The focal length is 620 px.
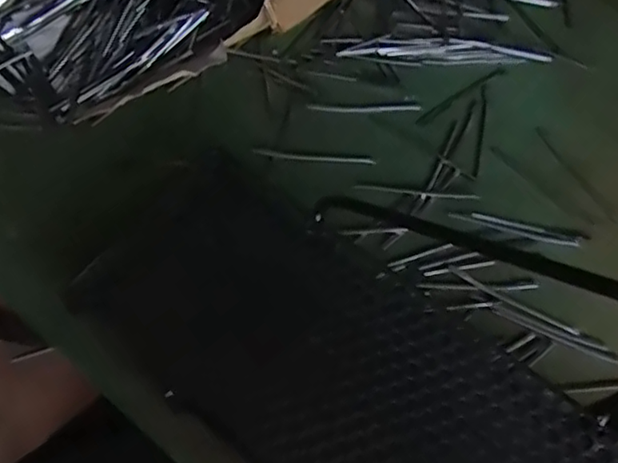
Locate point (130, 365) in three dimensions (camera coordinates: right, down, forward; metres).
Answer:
(-0.133, 0.100, 0.464)

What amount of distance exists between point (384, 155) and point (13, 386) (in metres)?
0.821

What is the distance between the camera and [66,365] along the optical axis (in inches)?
41.17

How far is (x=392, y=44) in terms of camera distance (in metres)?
0.579

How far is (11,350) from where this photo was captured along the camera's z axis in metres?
1.032

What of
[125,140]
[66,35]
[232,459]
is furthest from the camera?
[66,35]

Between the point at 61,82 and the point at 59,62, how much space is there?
25mm

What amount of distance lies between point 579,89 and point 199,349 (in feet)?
1.326

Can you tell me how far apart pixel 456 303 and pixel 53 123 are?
14.40 inches

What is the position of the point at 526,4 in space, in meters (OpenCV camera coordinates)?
(0.213, -0.223, 0.608)

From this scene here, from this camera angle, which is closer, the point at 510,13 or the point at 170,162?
the point at 170,162

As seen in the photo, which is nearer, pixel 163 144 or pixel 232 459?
pixel 232 459

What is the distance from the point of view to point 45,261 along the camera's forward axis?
52.5cm

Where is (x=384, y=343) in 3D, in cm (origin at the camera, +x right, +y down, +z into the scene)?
(5.6, 8.4, 46.5)

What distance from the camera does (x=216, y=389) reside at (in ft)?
1.524

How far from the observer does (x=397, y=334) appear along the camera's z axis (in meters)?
0.468

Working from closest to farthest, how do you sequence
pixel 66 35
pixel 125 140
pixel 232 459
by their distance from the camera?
1. pixel 232 459
2. pixel 125 140
3. pixel 66 35

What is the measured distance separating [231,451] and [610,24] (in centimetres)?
51.8

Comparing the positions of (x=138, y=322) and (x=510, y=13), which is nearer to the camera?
(x=138, y=322)

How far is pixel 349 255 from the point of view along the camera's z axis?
0.485 meters

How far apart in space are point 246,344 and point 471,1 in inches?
15.57

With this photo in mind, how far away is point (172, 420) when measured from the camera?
451mm

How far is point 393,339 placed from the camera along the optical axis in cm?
46.6
